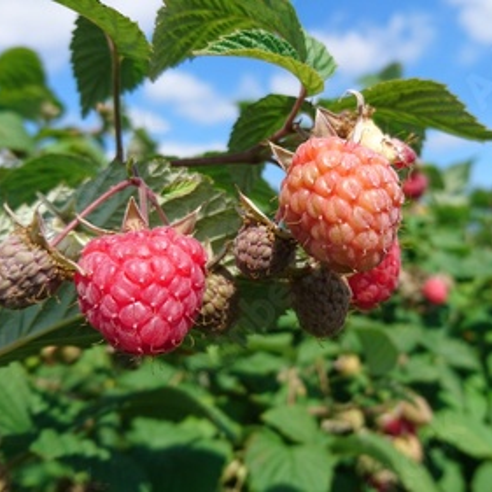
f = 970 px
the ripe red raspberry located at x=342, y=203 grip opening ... 1.9 cm
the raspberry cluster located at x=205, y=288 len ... 6.8 cm
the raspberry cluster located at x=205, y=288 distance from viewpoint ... 16.7 cm
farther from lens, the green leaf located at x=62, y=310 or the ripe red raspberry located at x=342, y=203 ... The green leaf
